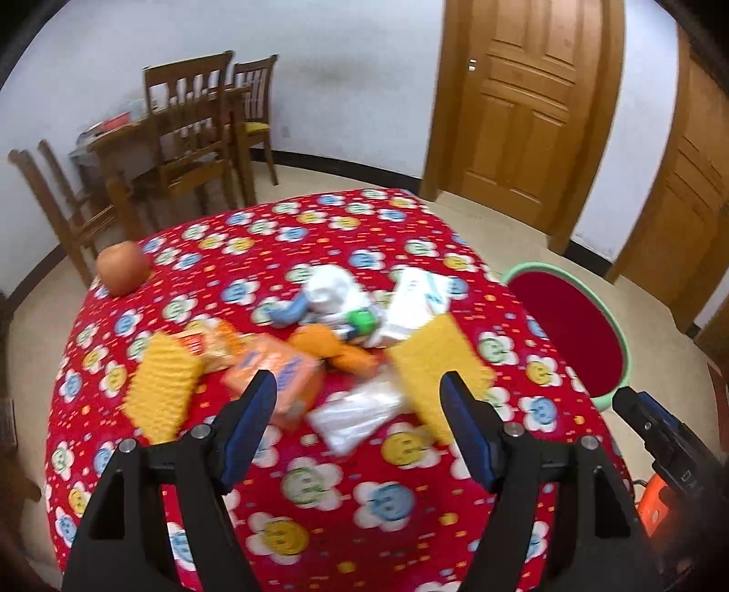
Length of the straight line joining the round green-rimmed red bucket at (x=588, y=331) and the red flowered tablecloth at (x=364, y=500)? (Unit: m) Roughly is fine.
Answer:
I'd say 0.44 m.
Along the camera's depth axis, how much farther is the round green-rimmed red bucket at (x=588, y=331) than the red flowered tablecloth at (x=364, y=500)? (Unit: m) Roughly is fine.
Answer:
Close to 0.21 m.
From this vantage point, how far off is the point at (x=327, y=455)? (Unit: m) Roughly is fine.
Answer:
Somewhere near 0.17 m.
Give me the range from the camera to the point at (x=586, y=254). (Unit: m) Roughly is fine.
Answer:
Looks like 1.27 m.
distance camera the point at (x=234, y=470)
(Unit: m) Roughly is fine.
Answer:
I'd estimate 0.06 m.
